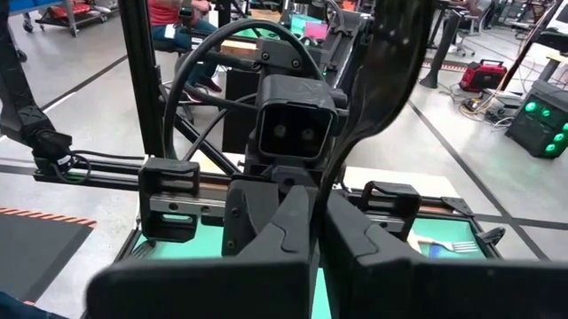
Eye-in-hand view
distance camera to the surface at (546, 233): 191 cm
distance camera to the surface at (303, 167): 21 cm
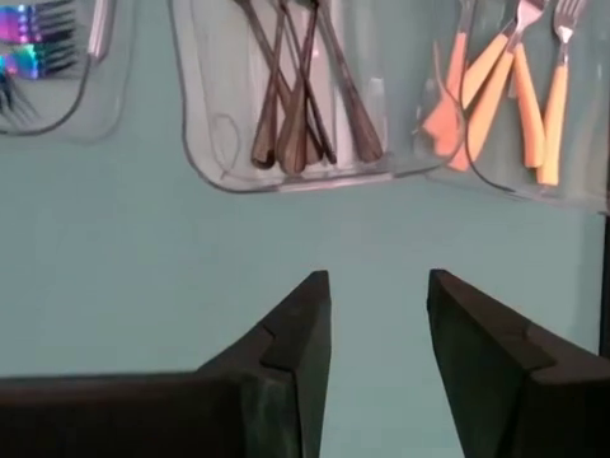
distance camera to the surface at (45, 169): 32 cm
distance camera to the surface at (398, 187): 36 cm
